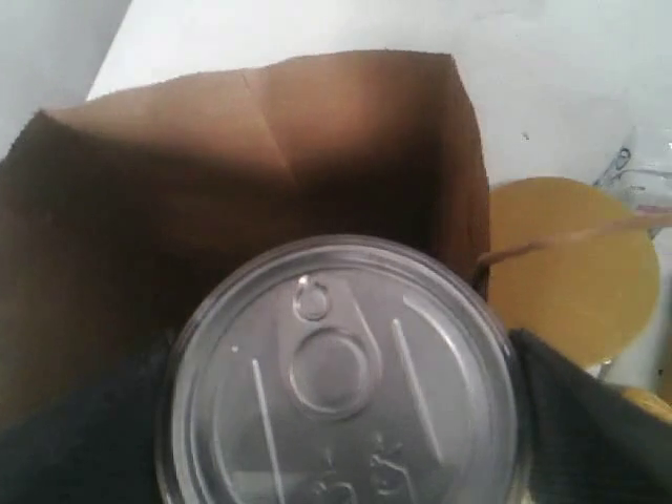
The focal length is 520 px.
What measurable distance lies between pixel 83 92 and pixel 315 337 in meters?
0.59

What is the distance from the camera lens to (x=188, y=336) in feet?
0.30

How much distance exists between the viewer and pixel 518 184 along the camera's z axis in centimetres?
26.0

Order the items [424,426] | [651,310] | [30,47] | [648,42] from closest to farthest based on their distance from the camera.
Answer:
[424,426] < [651,310] < [648,42] < [30,47]

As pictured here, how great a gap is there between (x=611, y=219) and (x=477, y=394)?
0.19m

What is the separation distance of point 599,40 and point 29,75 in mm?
538

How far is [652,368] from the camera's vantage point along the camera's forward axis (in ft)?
1.17

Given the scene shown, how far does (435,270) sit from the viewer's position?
9.5 cm

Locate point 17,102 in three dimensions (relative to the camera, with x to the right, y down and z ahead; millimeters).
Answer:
(-320, -128, 527)

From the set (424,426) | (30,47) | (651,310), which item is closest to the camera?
(424,426)

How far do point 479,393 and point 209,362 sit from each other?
4.6 centimetres

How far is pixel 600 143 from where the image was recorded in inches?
16.21

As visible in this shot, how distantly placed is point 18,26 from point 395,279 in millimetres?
559

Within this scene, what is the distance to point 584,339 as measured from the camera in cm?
23.4

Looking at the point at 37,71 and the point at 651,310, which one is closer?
the point at 651,310

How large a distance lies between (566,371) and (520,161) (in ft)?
1.21

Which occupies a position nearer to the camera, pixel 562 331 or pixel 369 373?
pixel 369 373

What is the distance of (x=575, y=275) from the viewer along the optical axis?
242mm

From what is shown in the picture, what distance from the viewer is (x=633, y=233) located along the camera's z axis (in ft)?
0.79

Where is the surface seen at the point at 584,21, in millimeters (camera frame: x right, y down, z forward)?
(212, -176, 443)

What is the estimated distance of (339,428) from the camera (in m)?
0.08

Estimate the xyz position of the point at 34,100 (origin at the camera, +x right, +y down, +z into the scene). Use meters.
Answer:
(-0.311, -0.133, 0.541)

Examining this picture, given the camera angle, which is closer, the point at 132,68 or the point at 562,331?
the point at 562,331
